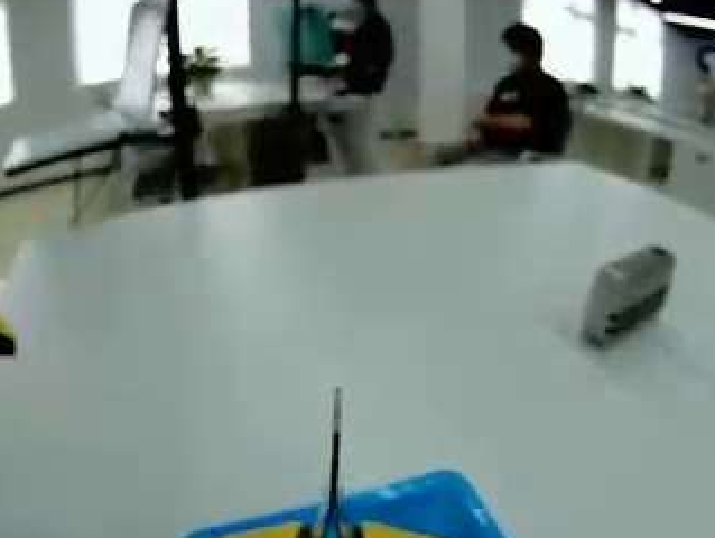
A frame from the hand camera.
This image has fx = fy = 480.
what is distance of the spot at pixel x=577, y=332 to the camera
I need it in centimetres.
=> 38.9 centimetres
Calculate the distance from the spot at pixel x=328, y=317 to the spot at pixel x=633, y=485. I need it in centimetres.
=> 27.4 centimetres
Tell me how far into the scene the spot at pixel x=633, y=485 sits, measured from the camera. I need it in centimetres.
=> 23.5 centimetres
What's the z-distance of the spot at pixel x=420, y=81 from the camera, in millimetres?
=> 3964 millimetres
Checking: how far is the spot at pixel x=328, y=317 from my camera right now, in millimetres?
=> 403 millimetres
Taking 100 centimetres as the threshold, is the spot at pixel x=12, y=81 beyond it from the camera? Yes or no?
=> Yes
